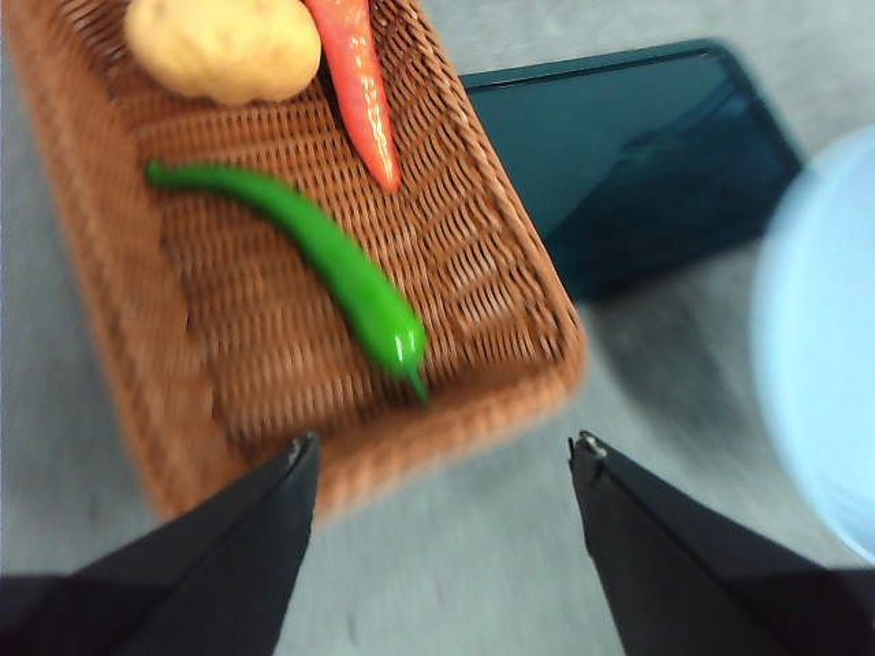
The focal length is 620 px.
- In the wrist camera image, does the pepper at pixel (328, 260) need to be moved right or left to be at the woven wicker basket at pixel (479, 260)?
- right
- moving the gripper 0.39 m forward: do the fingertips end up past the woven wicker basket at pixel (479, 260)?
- yes
